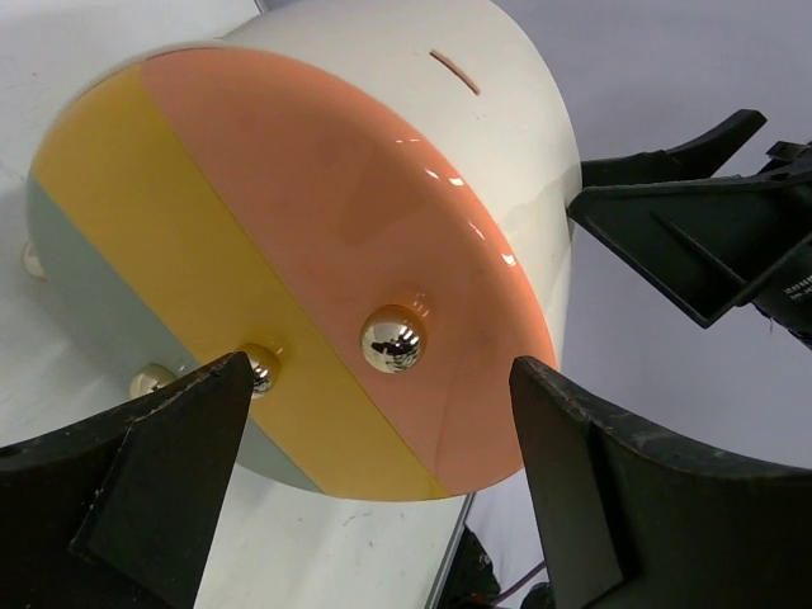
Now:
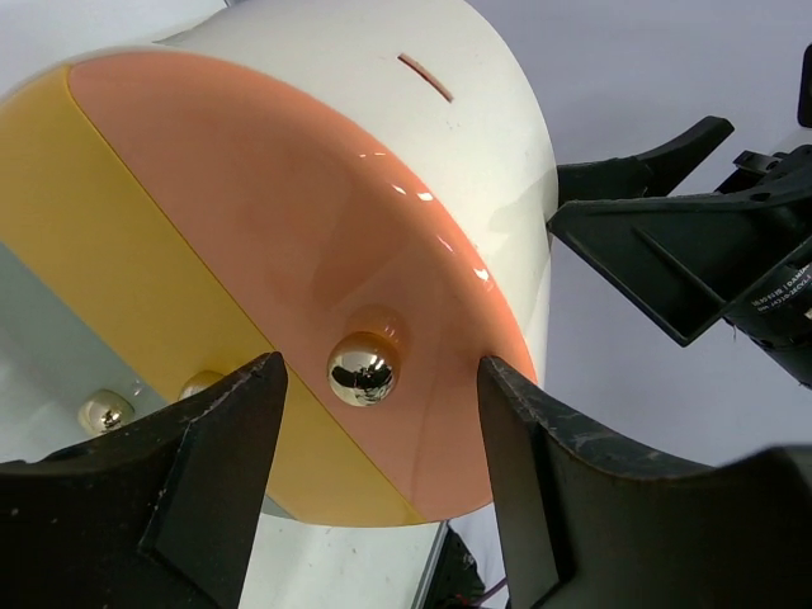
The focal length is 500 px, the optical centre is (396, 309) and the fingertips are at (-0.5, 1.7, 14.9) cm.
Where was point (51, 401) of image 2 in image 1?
[103, 375]
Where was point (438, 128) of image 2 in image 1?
[466, 119]
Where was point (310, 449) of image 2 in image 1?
[338, 419]
